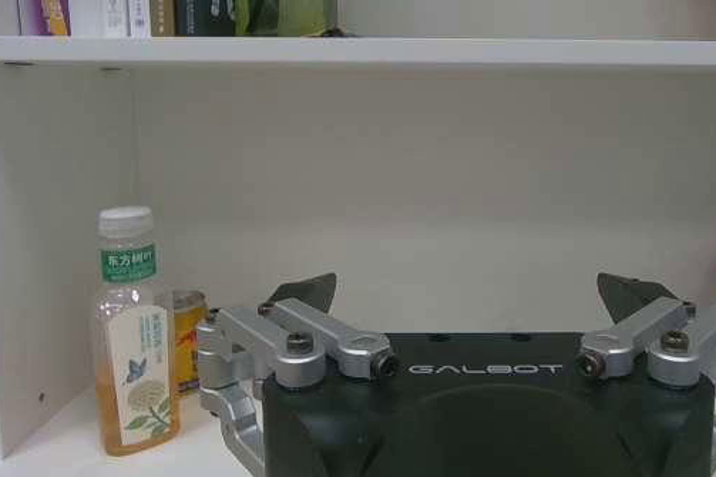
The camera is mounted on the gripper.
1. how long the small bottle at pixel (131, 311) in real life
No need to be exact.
21 cm
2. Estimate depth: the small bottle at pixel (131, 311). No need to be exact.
46 cm
